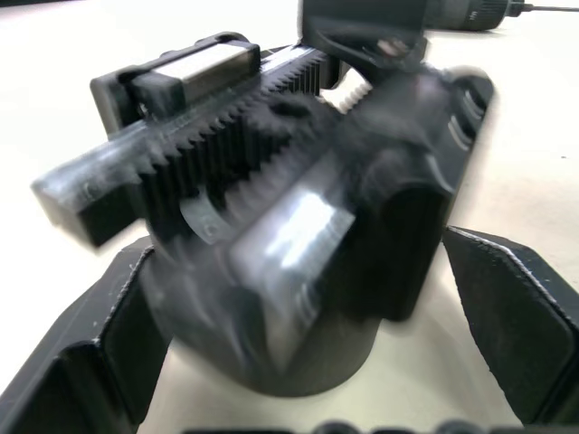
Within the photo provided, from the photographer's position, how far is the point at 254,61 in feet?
0.261

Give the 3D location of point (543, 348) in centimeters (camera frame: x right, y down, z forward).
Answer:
(4.5, 2.4, 6.3)

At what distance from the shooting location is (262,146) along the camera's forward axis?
0.223 feet

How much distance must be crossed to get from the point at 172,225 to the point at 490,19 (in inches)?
14.54

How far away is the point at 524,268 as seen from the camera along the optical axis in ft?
0.224

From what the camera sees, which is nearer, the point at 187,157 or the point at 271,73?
the point at 187,157

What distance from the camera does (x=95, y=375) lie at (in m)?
0.060

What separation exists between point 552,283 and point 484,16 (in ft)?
1.115

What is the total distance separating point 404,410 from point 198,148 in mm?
75

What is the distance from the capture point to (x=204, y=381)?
0.089 meters

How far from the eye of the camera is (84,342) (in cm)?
5.7

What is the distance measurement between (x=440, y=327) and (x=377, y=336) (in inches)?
0.70

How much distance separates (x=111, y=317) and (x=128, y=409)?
0.061 feet

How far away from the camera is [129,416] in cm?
6.6

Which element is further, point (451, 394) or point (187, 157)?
point (451, 394)

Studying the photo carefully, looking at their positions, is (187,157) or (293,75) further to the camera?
(293,75)

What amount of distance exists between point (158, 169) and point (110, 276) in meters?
0.025

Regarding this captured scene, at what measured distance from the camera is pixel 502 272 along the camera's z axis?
0.073m

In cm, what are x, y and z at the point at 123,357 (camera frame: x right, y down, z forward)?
(-3.0, 2.6, 6.4)

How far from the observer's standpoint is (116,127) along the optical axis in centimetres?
6.8

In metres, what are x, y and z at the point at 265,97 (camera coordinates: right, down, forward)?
(-0.005, -0.024, 0.074)
